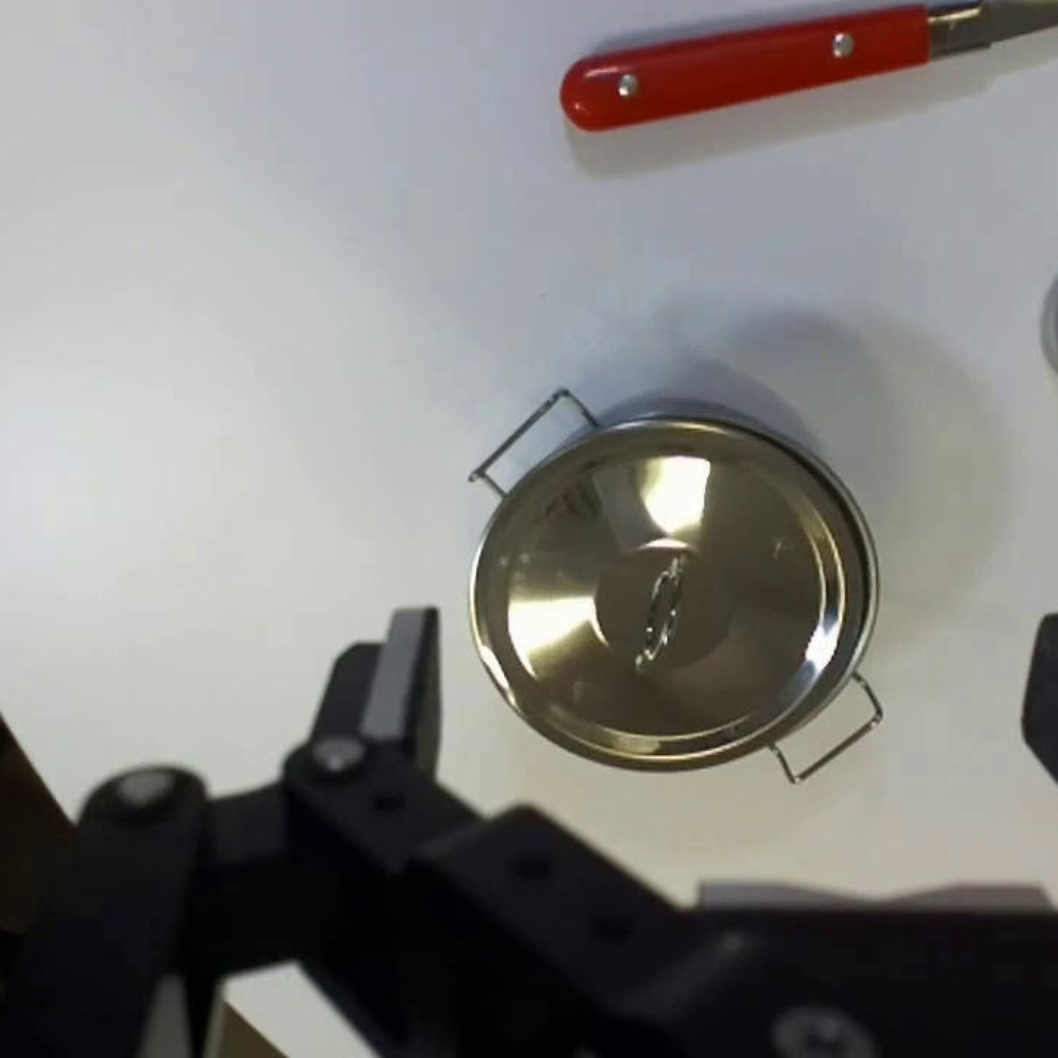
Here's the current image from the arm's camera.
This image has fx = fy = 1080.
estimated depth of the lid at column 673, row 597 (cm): 28.2
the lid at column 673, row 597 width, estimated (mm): 105
